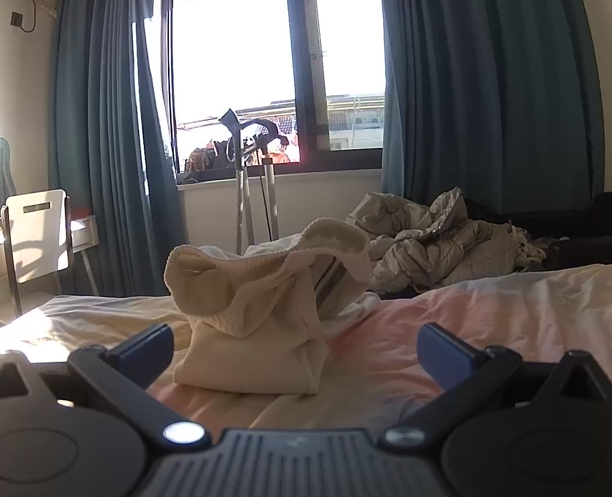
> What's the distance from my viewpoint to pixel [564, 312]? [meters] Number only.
0.547
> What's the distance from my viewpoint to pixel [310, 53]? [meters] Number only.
1.747
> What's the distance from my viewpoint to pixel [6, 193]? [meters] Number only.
1.417
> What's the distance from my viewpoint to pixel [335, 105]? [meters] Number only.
1.819
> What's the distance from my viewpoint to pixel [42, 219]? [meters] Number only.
1.237
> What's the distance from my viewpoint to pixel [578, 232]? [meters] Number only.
1.517
